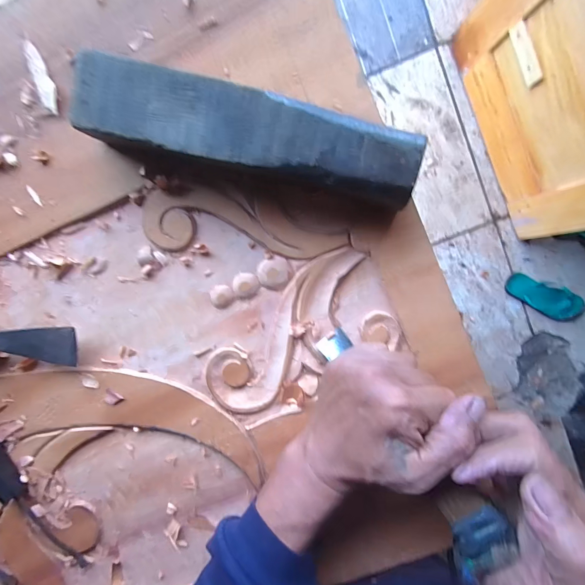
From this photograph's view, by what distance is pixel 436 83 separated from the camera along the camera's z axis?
1.076 meters

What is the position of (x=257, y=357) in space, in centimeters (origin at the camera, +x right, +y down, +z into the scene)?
(-3.2, 5.9, 30.0)

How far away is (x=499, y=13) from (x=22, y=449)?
1.312 meters

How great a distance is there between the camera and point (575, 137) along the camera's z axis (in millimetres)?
834

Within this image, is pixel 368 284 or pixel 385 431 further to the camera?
pixel 368 284

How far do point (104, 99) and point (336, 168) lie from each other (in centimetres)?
17.6

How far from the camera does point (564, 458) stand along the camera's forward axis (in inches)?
48.19

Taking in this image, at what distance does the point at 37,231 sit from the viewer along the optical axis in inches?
11.56

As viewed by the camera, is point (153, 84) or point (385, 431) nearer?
point (385, 431)

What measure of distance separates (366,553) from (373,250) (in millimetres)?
280

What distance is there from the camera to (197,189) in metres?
0.283

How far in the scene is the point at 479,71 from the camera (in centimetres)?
97.7

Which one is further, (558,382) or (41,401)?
(558,382)

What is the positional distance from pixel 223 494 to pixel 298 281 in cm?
21.7

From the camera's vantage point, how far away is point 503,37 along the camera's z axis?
2.896 feet

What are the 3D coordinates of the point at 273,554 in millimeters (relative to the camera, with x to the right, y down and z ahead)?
(-14, 196, 248)

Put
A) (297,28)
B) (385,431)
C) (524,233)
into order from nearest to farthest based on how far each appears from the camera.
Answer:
1. (385,431)
2. (297,28)
3. (524,233)

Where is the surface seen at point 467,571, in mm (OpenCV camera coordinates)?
(114, 181, 214)

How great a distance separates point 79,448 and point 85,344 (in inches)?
4.07

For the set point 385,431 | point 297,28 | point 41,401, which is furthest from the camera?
point 41,401

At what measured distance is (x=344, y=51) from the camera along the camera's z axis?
10.33 inches

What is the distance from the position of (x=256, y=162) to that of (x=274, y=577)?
0.982 feet

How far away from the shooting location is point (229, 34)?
0.269 metres
